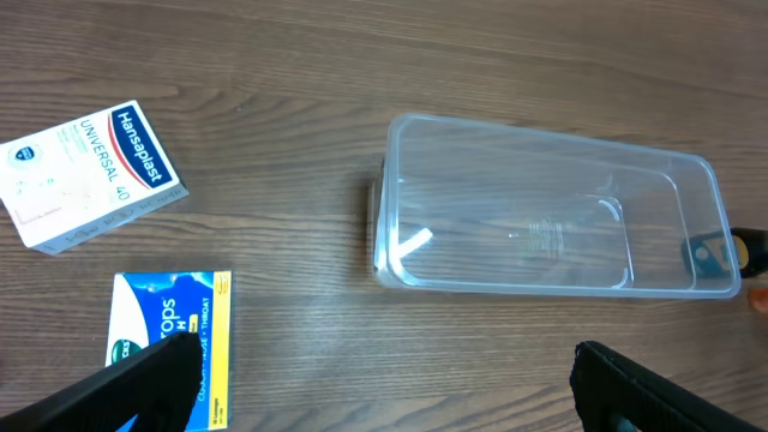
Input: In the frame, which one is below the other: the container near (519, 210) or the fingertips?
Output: the fingertips
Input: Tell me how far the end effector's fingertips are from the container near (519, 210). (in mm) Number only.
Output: 352
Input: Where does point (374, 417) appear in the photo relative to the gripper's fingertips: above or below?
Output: below
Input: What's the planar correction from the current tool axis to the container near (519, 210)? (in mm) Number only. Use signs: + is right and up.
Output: (142, -104)
